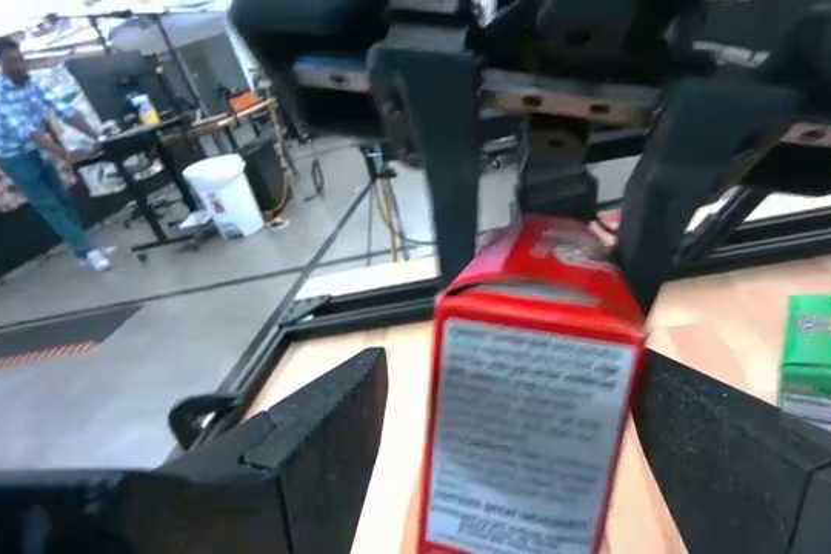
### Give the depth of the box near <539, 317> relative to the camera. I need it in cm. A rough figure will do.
10 cm

